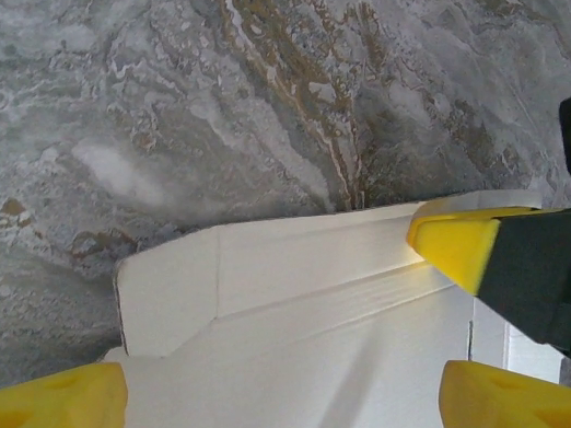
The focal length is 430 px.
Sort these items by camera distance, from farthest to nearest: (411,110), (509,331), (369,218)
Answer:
(509,331) → (411,110) → (369,218)

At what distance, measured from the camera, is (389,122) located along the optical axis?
22.4 centimetres

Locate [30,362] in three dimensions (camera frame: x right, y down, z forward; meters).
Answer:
(-0.080, 0.047, 0.130)

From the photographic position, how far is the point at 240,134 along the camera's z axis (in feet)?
0.56

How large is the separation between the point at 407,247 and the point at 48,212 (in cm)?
17.7

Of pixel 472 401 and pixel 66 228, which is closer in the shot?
pixel 472 401

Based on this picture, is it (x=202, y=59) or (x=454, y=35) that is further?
(x=454, y=35)

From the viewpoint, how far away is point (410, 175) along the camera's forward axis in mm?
239

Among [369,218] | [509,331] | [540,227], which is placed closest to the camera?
[540,227]

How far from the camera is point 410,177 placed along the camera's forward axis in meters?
0.24

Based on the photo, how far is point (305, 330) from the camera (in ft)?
0.65

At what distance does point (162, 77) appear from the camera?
5.85 inches

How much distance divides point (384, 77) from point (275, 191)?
88 mm

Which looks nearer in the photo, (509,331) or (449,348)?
(449,348)

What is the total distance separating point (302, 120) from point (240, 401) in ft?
0.40

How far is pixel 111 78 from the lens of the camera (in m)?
0.14

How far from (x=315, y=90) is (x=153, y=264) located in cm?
10.3

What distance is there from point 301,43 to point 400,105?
7.1 centimetres

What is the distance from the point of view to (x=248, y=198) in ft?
0.57

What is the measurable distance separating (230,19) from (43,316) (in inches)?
4.86

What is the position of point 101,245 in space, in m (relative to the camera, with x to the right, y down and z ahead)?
(-0.061, 0.011, 0.141)

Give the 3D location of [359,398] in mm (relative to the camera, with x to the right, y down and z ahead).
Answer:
(39, 98, 225)

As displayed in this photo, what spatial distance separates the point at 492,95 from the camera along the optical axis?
0.28 m
